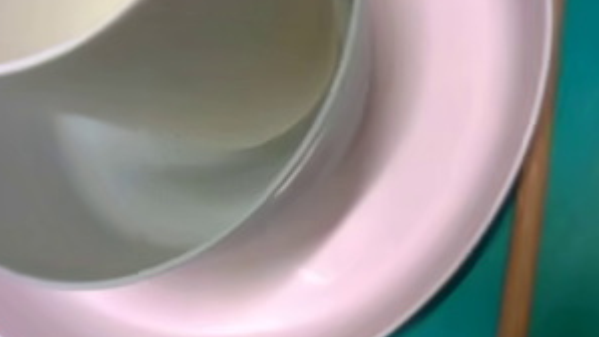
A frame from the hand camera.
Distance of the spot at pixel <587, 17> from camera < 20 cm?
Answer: Yes.
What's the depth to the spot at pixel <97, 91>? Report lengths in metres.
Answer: 0.115 m.
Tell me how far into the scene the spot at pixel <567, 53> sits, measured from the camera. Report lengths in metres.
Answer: 0.162 m.
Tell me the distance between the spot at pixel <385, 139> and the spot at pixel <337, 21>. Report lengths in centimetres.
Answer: 3.3 cm.
